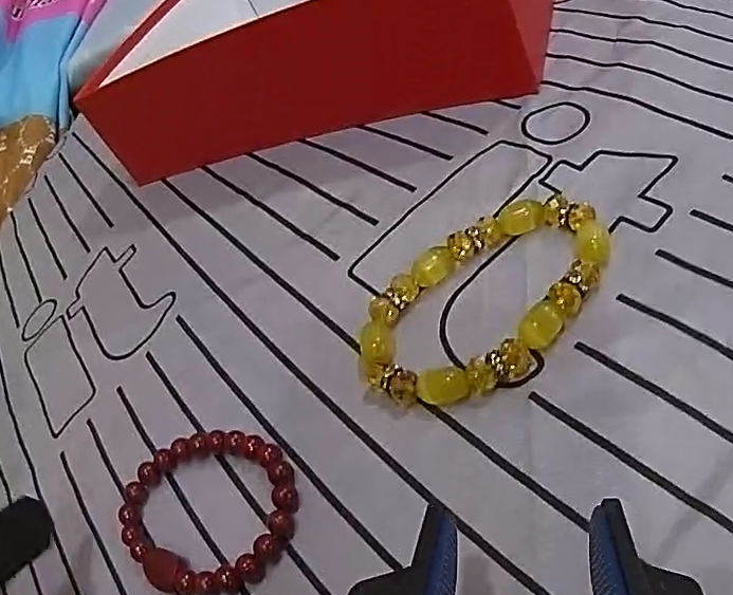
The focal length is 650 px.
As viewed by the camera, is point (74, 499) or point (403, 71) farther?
point (403, 71)

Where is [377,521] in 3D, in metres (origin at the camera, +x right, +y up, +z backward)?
(0.001, -0.058, -0.163)

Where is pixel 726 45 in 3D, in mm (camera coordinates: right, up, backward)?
(137, 106, -220)

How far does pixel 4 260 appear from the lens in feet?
1.29

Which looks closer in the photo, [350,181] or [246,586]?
[246,586]

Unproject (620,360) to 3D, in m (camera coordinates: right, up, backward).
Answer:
(0.065, -0.016, -0.159)

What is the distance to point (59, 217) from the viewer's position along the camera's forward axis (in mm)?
387

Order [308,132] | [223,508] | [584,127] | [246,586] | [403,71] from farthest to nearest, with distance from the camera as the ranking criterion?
[308,132]
[403,71]
[584,127]
[223,508]
[246,586]

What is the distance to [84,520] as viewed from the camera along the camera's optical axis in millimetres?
215

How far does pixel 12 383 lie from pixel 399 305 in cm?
21.6

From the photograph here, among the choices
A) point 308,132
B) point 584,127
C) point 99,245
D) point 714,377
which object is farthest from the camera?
point 99,245

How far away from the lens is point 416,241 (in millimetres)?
220

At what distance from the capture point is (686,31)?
0.773ft

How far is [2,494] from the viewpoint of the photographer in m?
0.25

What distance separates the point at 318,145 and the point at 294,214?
4.5 centimetres

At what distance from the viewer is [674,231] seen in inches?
6.92

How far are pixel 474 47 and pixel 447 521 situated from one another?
0.19 meters

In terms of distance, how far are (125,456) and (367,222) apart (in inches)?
4.81

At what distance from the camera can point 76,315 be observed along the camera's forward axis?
0.984 feet

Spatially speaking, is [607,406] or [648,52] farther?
[648,52]

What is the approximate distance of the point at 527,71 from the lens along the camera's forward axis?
0.24 meters

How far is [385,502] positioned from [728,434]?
0.09 m

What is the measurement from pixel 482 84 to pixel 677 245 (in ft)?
0.38
